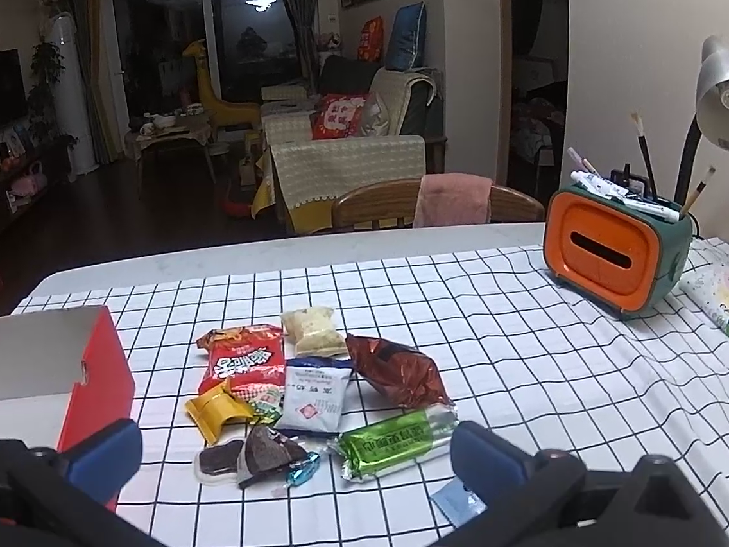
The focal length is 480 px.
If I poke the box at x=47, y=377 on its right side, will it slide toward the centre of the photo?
No
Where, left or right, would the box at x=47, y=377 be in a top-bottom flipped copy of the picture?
Left
